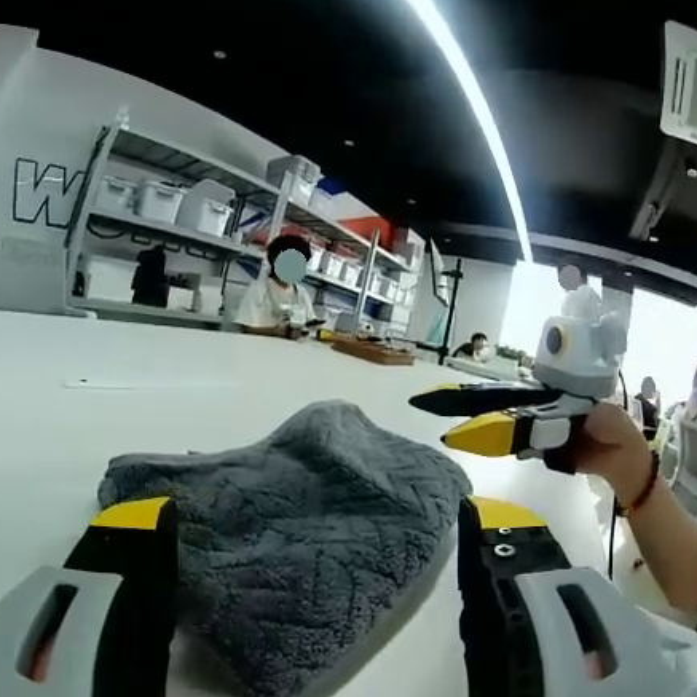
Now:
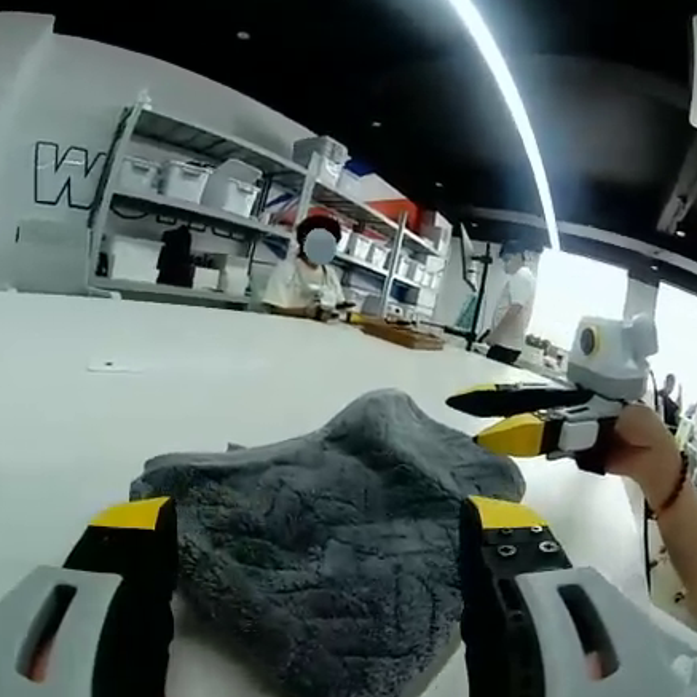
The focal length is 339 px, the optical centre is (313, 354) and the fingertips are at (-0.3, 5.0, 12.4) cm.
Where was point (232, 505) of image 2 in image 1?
[181, 498]
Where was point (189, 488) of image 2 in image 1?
[145, 483]
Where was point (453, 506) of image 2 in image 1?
[386, 503]
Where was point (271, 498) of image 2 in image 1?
[217, 493]
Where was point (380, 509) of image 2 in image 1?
[315, 505]
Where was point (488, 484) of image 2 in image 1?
[424, 484]
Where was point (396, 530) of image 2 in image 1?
[327, 522]
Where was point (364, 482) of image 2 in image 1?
[303, 482]
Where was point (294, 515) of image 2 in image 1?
[235, 508]
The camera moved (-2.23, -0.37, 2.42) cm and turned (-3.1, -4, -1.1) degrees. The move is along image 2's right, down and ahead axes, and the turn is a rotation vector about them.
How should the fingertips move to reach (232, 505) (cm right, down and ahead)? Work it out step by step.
Match in image 1: (181, 498)
Lens distortion: too large to triangulate
Depth: about 14.0 cm
Right of the camera: about -3.7 cm
Down from the camera: about 6.9 cm
Offset = (right, down, depth) - fingertips = (-3.7, 6.9, 14.0) - (-0.3, 5.0, 12.4) = (-3.4, 1.9, 1.6) cm
Between the fingers? no
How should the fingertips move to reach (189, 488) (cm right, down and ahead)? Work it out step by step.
Match in image 1: (145, 483)
Lens distortion: too large to triangulate
Depth: about 14.0 cm
Right of the camera: about -5.8 cm
Down from the camera: about 6.2 cm
Offset = (right, down, depth) - fingertips = (-5.8, 6.2, 14.0) - (-0.3, 5.0, 12.4) = (-5.5, 1.2, 1.6) cm
Between the fingers? no
